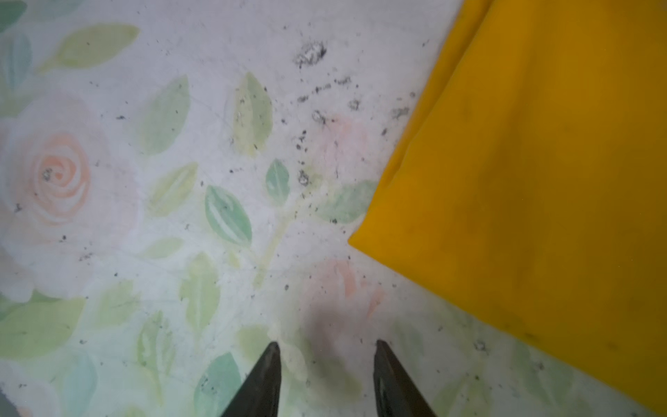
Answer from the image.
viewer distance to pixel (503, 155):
111 mm
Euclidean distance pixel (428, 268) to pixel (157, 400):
152 mm
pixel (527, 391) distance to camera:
108 mm
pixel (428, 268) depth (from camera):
114 mm
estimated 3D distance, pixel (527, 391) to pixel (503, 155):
103 mm
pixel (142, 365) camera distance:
123 mm
